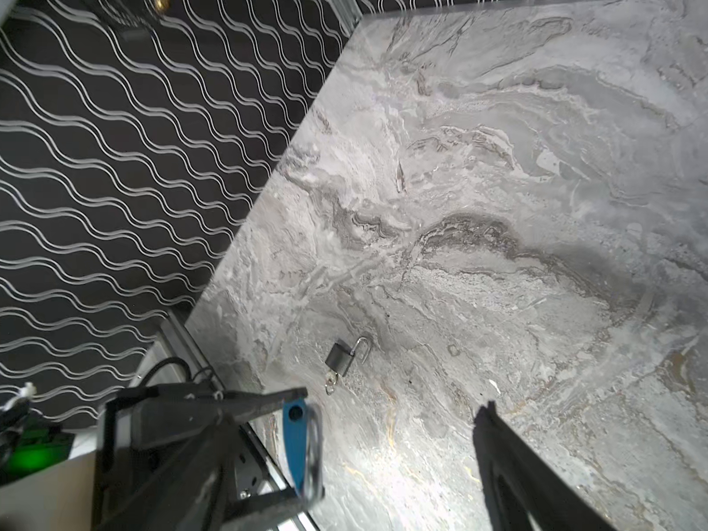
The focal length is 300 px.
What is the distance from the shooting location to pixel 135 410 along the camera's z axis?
0.15m

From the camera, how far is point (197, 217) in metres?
0.60

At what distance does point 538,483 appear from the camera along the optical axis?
0.213 ft

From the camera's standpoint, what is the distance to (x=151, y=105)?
1.584 feet

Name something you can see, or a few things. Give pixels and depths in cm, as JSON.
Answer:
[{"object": "small grey padlock", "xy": [344, 358], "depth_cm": 38.9}]

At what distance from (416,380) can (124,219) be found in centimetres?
53.8

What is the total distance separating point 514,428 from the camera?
0.943 feet

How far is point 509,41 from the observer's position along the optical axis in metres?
0.42

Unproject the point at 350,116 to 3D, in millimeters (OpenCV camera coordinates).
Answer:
(-7, -260, 544)

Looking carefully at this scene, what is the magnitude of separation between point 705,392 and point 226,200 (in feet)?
2.34

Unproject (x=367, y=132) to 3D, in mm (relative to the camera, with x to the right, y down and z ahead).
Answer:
(22, -215, 509)

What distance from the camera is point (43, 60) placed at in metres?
0.38

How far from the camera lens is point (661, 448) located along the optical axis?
23.7cm

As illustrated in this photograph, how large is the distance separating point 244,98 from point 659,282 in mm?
669

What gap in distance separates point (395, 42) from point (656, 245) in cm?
50.4

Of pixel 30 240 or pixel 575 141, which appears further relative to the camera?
pixel 30 240

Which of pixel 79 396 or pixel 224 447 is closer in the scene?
pixel 224 447

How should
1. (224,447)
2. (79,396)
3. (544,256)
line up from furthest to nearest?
(79,396)
(544,256)
(224,447)
